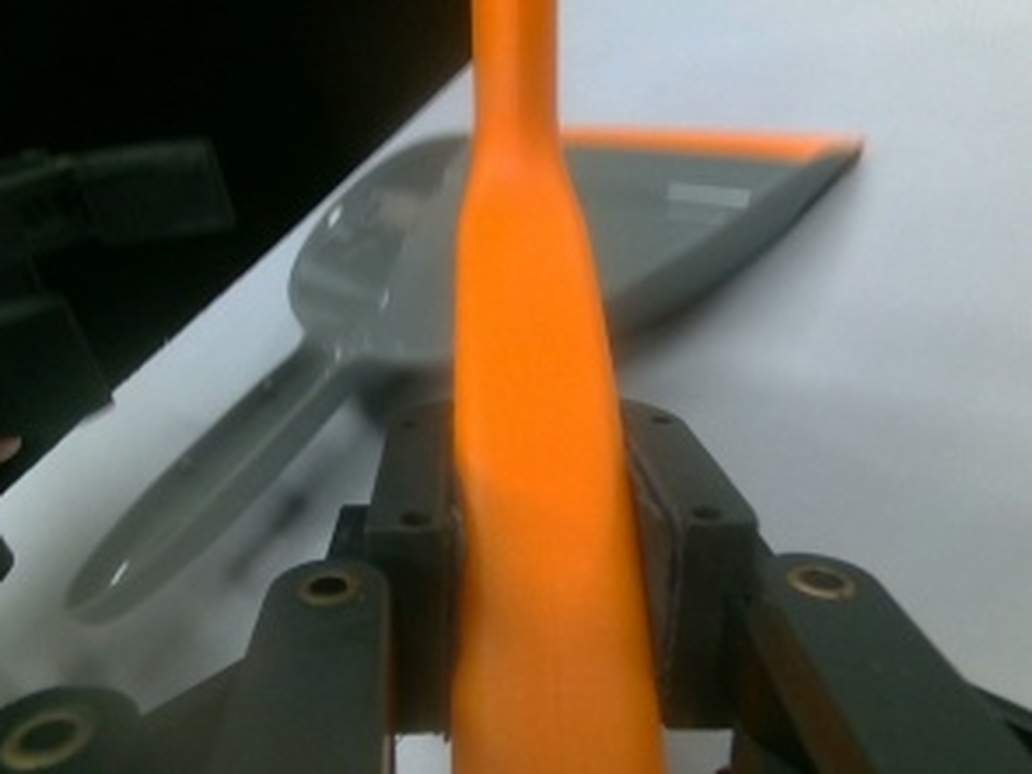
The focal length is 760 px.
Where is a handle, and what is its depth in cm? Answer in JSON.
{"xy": [190, 506], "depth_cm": 21.2}
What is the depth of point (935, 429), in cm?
16.4
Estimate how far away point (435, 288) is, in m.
0.288
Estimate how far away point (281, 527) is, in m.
0.246
